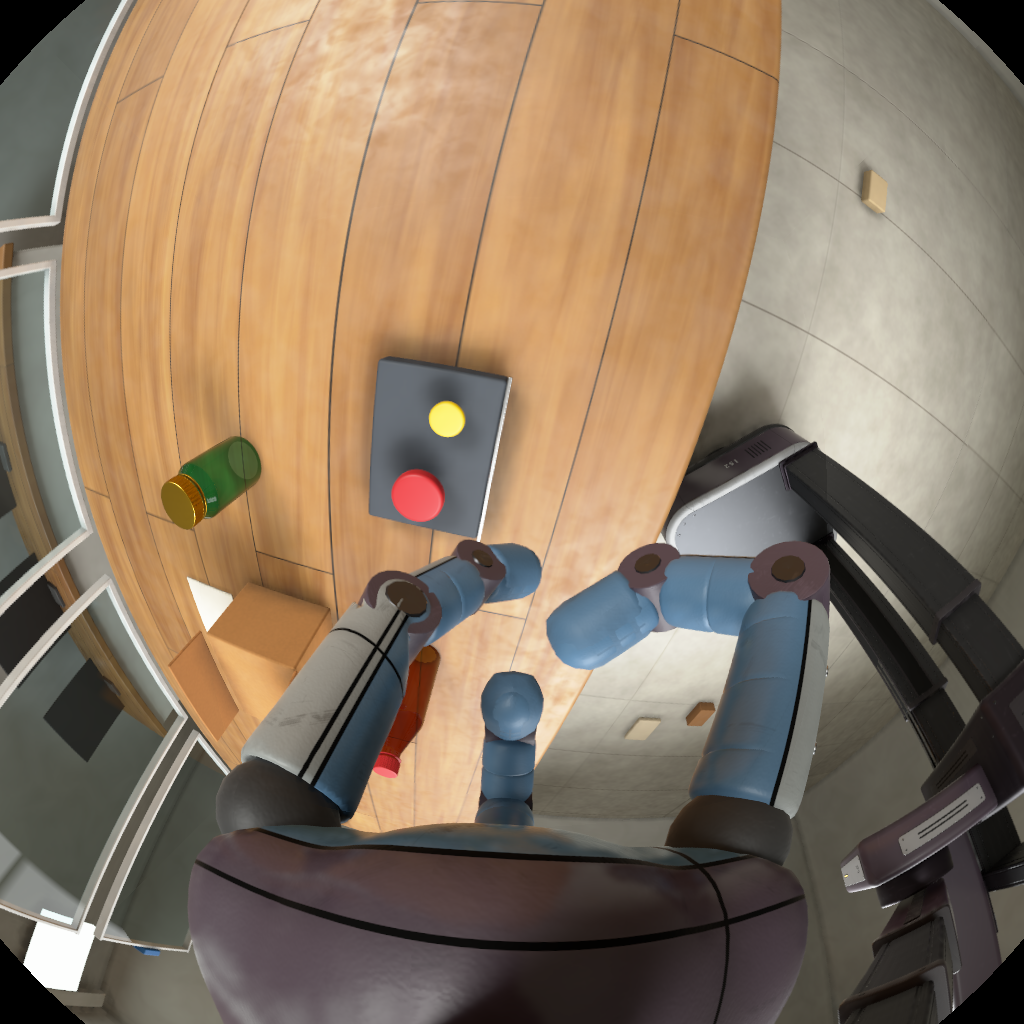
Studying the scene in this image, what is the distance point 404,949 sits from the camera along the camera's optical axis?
0.014m

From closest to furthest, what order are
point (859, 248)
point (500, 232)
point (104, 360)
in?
1. point (500, 232)
2. point (104, 360)
3. point (859, 248)

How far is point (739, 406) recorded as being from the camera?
1.114 meters

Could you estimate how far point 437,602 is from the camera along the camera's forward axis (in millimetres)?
87

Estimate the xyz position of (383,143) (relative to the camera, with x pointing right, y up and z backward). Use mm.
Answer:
(-129, 370, -268)

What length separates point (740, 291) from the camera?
31.8cm

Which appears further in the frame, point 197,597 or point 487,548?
point 197,597

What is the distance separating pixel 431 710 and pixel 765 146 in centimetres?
95.9

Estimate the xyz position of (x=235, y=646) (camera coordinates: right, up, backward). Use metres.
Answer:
(-0.386, -0.188, -0.447)

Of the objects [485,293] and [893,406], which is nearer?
[485,293]

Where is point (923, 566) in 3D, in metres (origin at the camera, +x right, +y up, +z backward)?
(0.751, -0.100, -0.452)

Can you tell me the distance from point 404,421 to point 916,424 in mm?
1900

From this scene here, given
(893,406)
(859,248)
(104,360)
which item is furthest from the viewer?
(893,406)

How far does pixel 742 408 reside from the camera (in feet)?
3.661

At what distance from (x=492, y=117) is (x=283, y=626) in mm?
678

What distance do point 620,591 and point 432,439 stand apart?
0.336 meters

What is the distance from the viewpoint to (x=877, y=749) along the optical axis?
6.838ft

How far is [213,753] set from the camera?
1069mm

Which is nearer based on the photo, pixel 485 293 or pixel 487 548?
pixel 487 548

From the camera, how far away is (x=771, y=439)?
1.006 m

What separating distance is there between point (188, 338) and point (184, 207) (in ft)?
0.608

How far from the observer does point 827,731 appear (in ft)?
6.777

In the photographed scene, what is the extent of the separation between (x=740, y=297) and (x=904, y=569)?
0.609 m
